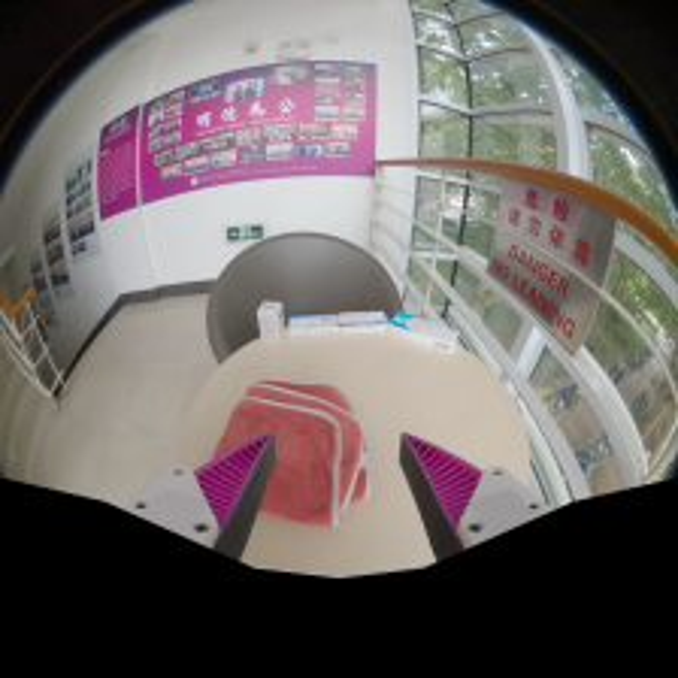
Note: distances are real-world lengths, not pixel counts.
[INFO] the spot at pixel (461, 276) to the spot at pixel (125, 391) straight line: 3.21 metres
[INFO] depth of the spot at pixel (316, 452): 0.31 metres
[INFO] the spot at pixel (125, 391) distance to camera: 1.32 metres
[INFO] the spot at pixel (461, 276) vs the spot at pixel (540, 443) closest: the spot at pixel (540, 443)
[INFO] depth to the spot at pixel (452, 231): 2.40 metres
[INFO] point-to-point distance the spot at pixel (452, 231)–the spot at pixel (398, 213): 1.20 metres
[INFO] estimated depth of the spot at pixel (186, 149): 1.55 metres
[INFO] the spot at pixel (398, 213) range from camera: 1.54 metres
